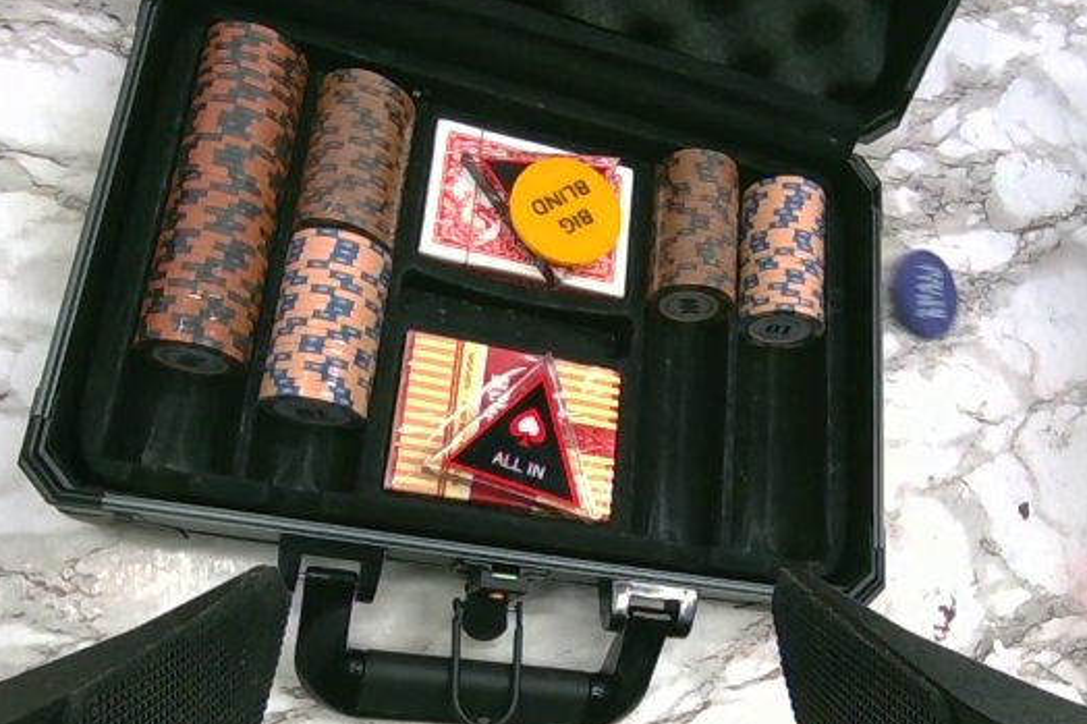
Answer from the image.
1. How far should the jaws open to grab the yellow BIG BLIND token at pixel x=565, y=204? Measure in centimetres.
4.8 centimeters
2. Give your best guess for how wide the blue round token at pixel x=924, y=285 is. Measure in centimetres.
3.3 centimeters
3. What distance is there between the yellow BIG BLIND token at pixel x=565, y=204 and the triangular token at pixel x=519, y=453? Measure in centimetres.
11.0 centimeters
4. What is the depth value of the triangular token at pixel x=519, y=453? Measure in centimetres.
31.8 centimeters
